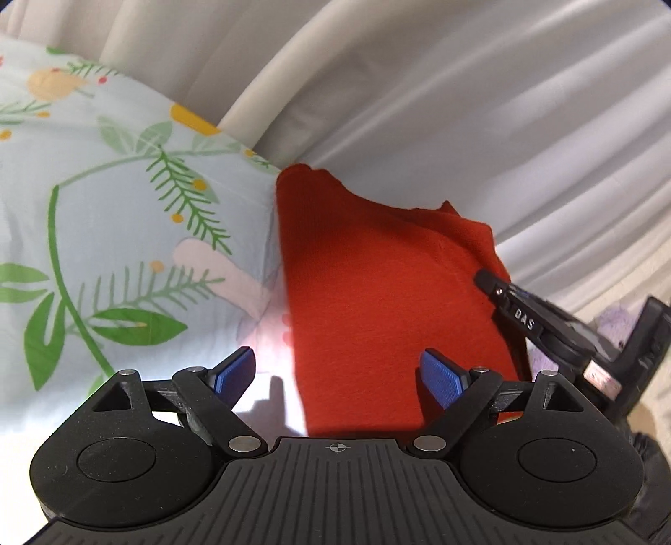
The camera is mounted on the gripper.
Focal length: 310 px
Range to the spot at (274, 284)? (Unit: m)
Close to 0.248 m.

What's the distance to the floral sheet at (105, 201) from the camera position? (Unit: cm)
That's 17.2 cm.

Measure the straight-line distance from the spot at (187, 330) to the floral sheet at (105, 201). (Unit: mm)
My estimate is 112 mm.

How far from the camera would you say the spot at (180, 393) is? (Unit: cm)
8.0 cm from the camera.

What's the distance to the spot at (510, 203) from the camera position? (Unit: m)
Roughly 0.457 m from the viewpoint.

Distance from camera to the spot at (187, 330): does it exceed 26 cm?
No

